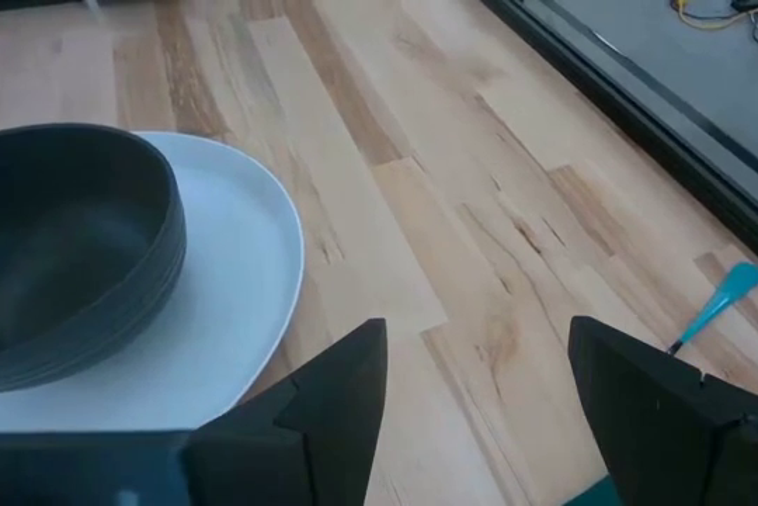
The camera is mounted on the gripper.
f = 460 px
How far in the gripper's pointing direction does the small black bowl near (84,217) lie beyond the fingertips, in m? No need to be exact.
approx. 0.17 metres
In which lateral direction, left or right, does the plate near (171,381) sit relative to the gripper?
left
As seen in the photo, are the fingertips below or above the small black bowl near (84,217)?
below
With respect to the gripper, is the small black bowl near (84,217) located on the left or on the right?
left
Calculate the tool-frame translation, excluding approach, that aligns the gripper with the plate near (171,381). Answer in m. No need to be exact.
left 0.16 metres, down 0.10 metres
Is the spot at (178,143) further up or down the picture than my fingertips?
up
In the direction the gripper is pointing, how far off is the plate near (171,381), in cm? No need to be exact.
approx. 11 centimetres
